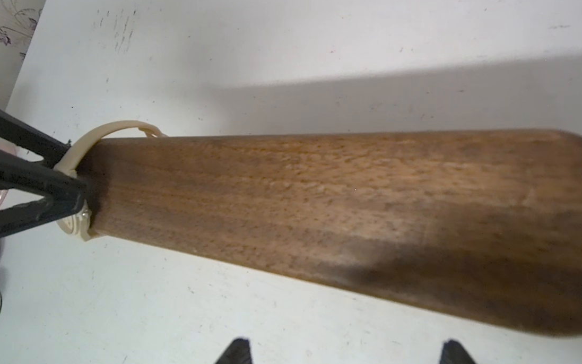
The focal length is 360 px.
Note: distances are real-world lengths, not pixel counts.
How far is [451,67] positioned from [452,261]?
0.133m

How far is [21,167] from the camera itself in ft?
0.555

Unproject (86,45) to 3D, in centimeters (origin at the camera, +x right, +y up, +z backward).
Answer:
(-25.4, 16.3, -48.0)

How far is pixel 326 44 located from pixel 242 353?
0.202 m

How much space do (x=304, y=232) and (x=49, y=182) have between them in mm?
131

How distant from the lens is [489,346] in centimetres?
15.3

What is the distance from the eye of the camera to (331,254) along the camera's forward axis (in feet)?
0.375

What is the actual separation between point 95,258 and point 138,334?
0.096 m

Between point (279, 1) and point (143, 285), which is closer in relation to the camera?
point (279, 1)

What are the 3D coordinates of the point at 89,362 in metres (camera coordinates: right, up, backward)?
(-0.160, -0.136, -0.327)

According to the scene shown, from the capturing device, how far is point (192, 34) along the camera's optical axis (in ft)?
1.136

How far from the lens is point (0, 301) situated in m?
0.447

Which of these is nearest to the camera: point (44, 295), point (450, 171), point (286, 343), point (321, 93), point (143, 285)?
point (450, 171)

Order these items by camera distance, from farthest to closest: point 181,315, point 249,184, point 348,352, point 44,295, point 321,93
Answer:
point 44,295 > point 181,315 > point 321,93 > point 348,352 > point 249,184

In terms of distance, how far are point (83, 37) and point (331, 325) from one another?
482mm

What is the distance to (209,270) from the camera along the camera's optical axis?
10.52 inches

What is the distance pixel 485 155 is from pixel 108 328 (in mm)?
327

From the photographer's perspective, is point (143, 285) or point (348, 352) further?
point (143, 285)

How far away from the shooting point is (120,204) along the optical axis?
190 millimetres

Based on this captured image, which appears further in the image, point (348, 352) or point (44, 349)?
point (44, 349)

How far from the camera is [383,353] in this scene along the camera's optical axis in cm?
18.1

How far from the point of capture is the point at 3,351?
418mm

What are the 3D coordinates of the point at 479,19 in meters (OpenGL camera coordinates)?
(0.106, 0.085, -0.182)
